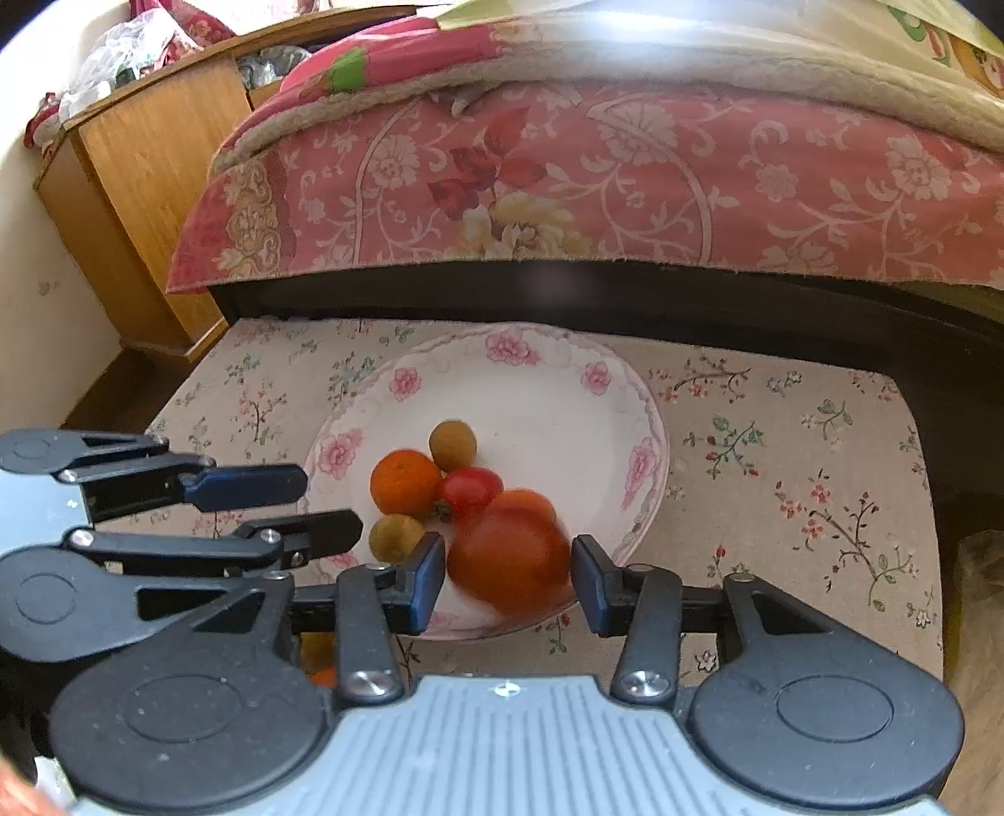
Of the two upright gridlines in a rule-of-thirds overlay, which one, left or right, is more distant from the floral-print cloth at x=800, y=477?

Left

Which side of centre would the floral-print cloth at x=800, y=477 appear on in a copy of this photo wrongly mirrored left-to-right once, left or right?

Left

